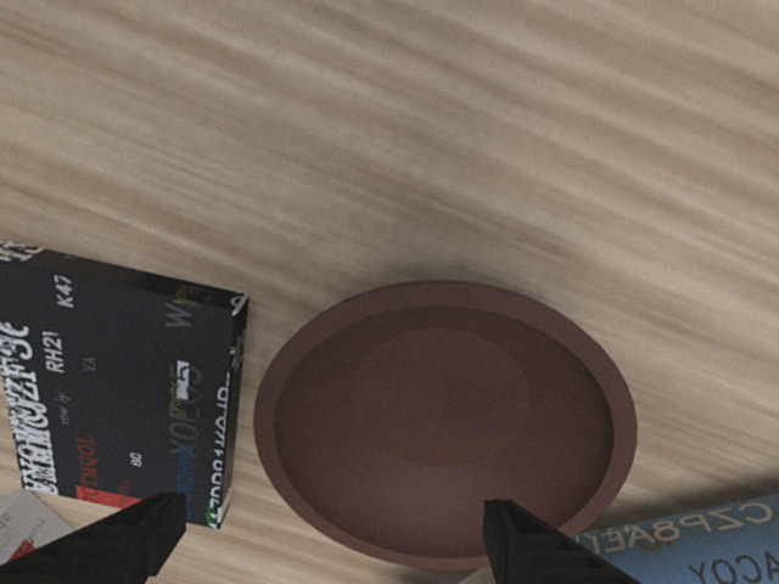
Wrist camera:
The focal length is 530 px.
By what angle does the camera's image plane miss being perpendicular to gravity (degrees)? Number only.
29
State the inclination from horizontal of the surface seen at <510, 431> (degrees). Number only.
1
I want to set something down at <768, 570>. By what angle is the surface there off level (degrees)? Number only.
73
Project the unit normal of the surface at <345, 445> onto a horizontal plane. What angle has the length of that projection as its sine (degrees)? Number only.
35
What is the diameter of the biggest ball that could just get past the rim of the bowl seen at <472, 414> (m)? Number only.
0.076
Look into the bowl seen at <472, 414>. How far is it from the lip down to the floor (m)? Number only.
0.016
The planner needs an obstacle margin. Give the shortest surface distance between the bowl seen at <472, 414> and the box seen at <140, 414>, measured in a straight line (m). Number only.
0.014
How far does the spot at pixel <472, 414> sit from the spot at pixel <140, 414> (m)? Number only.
0.087
